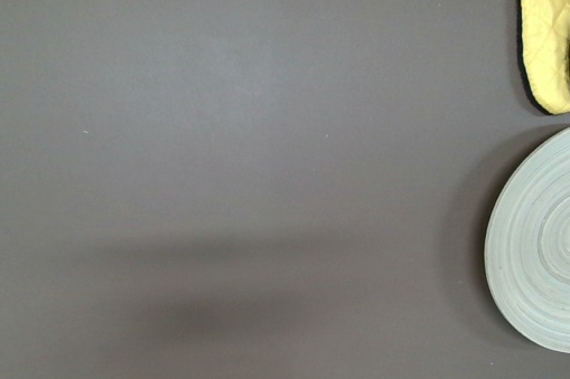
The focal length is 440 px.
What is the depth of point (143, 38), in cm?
48.2
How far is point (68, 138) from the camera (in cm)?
49.9
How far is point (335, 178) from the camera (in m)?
0.525
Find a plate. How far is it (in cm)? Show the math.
Location: (542, 235)
Endpoints: (541, 144), (541, 344)
Apparent size = 344 - 144 = 200 px
Actual size: about 25.4 cm
Distance from the camera = focal length * actual size / apparent size = 440 * 25.4 / 200 = 55.9 cm
